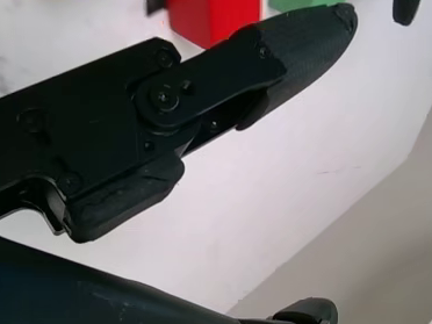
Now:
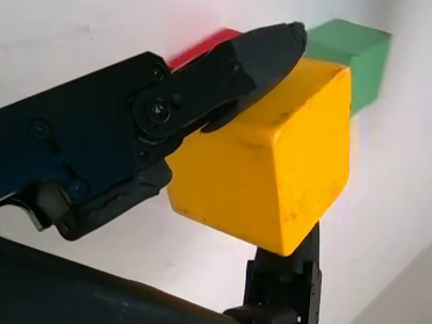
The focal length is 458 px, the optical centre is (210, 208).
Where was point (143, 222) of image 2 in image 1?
hidden
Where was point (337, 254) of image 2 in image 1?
[304, 163]
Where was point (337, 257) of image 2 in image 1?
[304, 166]
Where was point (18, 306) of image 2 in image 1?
on the gripper
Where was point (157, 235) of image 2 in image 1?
hidden
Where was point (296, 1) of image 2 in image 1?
out of view
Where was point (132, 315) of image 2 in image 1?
on the gripper
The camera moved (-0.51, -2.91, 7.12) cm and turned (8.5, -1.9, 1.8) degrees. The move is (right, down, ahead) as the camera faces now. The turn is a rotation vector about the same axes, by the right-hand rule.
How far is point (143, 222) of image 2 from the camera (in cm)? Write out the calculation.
In image 1: hidden, so can't triangulate
Estimated depth ~ 28.6 cm
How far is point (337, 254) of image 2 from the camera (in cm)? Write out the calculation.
In image 1: (304, 163)
Lens distortion: small
Corrected for the turn = (304, 163) rotated by (-8.5, 1.9, -1.8) degrees = (319, 228)
Shift in y = 228 - 254 = -26 px
Pixels from centre = 228 - 208 = 20 px
Depth = (focal length * move down - pixels from centre * move ahead) / shift = (458 * (-2.91) - 20 * 7.12) / (-26) = (-1332.78 - 142.4) / (-26) = -1475.18 / (-26) = 56.7 cm
